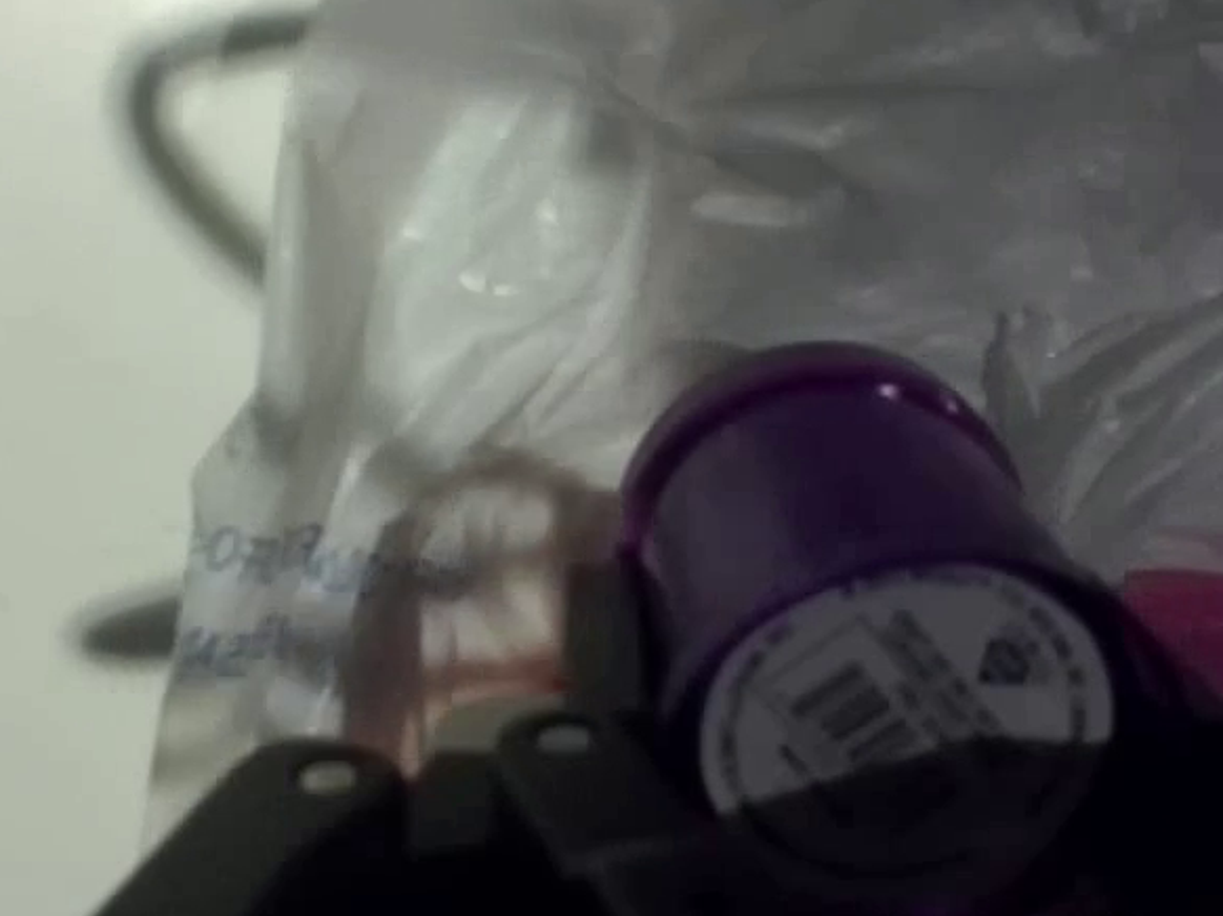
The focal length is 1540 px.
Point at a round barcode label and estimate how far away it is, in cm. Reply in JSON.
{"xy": [913, 700], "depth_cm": 13.1}
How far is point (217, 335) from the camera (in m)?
0.21
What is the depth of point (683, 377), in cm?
18.8
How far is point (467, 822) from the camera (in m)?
0.12
